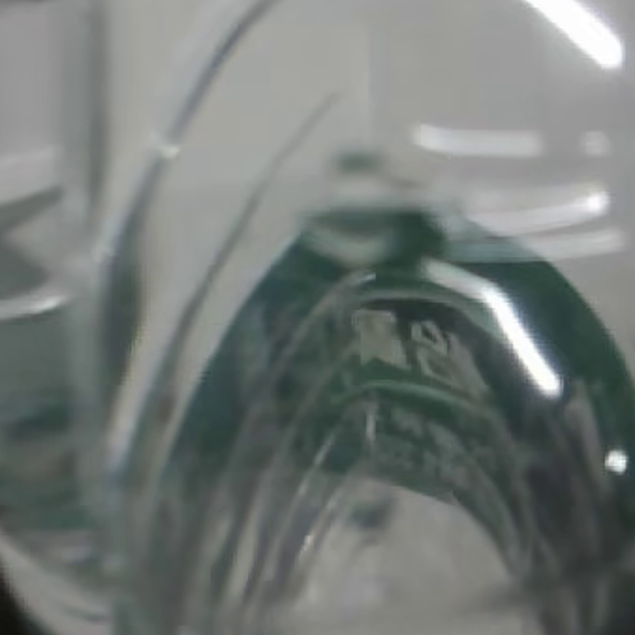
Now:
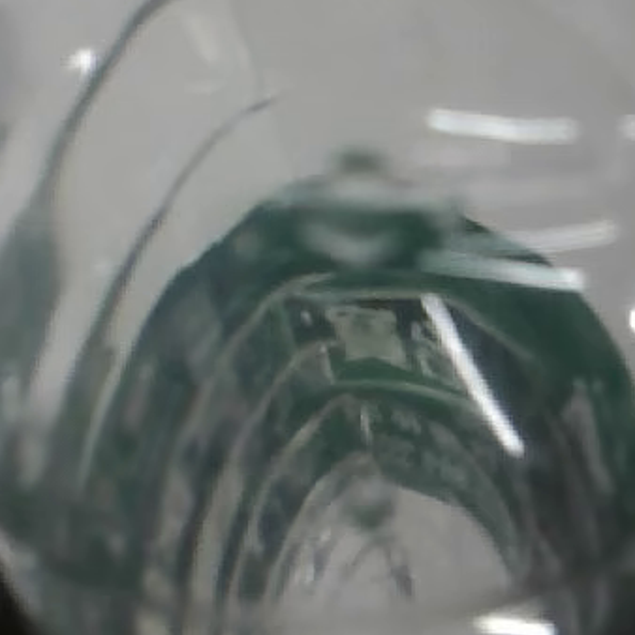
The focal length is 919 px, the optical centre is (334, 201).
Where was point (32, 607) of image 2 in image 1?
on the gripper
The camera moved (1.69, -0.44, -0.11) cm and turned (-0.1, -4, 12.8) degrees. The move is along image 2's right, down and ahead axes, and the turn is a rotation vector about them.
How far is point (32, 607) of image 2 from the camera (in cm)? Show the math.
In image 1: it moves with the camera, so can't triangulate
Depth ≈ 7.7 cm
